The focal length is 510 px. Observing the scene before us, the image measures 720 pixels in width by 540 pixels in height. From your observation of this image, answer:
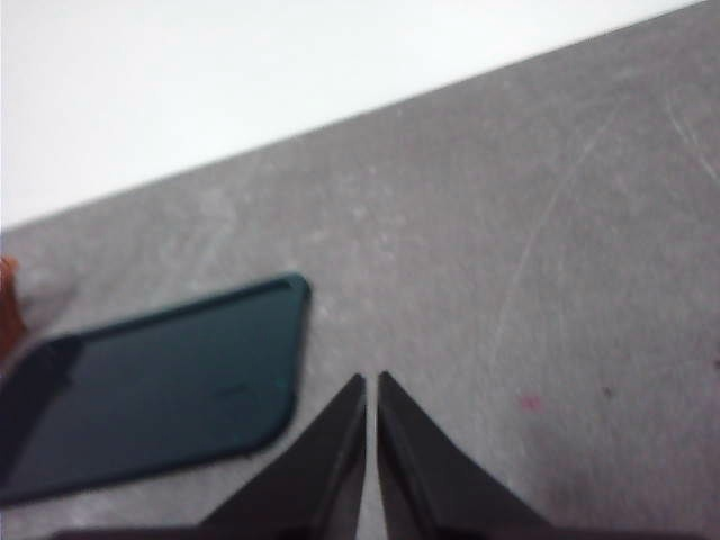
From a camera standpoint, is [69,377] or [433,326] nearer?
[433,326]

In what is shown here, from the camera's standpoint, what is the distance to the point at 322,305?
37.6 centimetres

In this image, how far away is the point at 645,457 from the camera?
21.8cm

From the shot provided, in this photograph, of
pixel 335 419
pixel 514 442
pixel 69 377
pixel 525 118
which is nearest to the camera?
pixel 335 419

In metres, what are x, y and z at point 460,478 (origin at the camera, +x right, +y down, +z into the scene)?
(0.014, 0.032, 0.077)

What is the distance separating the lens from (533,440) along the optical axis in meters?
0.240

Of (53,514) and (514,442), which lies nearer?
(514,442)

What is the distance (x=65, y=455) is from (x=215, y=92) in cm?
49.3

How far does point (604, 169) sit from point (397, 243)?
6.82 inches

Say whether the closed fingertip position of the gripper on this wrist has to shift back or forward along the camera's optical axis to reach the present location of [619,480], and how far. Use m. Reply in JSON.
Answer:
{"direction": "forward", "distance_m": 0.091}

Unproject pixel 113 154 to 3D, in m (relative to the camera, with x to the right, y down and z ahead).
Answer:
(-0.362, -0.161, 0.721)

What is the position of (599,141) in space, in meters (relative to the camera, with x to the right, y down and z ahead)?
(0.198, -0.110, 0.440)

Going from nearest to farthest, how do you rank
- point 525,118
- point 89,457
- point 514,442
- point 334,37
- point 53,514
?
1. point 514,442
2. point 53,514
3. point 89,457
4. point 525,118
5. point 334,37

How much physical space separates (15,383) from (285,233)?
0.843 ft

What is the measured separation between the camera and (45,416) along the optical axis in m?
0.373

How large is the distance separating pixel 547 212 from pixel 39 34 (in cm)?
64.5

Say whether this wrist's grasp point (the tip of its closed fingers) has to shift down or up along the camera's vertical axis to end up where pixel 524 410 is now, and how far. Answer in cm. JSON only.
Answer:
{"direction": "down", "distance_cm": 4.1}

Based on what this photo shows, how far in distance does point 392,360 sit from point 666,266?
0.563ft

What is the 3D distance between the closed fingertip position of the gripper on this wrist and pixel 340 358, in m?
0.205

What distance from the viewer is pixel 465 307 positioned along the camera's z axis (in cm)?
32.7

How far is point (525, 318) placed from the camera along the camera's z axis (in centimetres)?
30.2

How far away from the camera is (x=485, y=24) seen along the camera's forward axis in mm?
634

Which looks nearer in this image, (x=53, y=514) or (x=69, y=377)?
(x=53, y=514)

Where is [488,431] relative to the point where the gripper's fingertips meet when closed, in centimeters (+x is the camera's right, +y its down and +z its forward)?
(5.8, 5.1, 12.8)

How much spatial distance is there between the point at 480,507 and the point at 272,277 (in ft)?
1.201

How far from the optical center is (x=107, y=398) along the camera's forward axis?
1.204ft

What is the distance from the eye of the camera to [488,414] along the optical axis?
0.258 m
